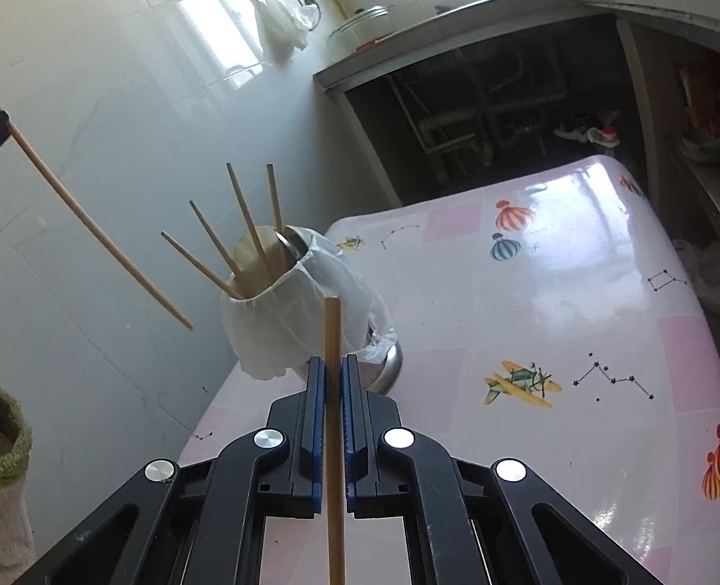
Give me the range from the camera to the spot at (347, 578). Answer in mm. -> 218 mm
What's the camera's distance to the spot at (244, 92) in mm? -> 843 mm
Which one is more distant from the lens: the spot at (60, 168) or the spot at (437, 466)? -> the spot at (60, 168)
